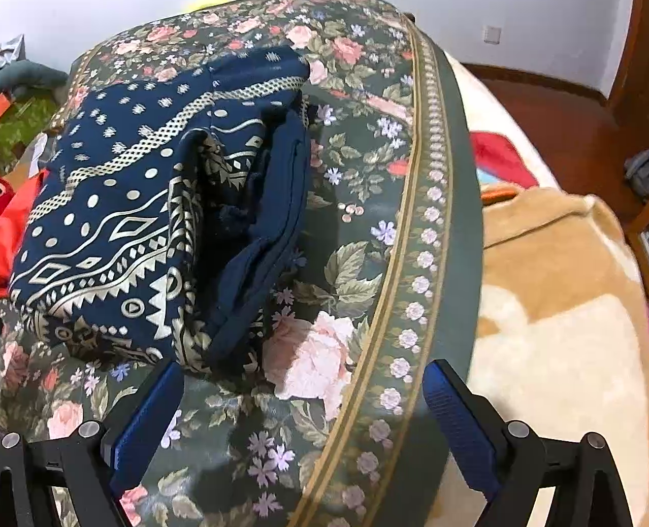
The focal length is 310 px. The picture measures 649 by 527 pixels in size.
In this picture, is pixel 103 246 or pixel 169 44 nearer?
pixel 103 246

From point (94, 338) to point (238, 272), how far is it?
99 mm

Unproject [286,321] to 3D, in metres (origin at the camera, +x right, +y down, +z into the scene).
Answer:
(-0.022, 0.034, 0.183)

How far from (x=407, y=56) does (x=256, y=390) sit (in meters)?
0.457

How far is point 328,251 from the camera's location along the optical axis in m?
0.211

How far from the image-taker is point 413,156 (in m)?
0.246

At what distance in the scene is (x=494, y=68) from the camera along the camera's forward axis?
1.183m

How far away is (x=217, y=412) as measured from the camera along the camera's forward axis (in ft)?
0.486

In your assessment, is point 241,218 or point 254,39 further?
point 254,39

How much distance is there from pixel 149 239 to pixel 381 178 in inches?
6.77

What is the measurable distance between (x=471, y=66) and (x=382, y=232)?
5.018 ft

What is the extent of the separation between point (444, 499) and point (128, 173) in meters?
0.269

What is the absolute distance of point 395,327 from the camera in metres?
0.179

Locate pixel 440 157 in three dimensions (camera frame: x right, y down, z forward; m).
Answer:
(0.101, -0.092, 0.248)

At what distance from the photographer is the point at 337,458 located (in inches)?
5.32

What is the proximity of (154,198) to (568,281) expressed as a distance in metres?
0.272

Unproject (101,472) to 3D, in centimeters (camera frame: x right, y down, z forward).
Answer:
(-5.0, 4.7, 4.5)

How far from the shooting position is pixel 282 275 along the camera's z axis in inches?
7.66

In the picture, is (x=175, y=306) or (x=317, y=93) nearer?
(x=175, y=306)

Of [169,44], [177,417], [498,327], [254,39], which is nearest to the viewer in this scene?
[177,417]

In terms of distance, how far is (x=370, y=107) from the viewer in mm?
287

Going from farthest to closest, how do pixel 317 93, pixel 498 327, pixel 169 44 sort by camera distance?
1. pixel 169 44
2. pixel 317 93
3. pixel 498 327

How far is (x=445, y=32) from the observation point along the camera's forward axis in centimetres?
107.5
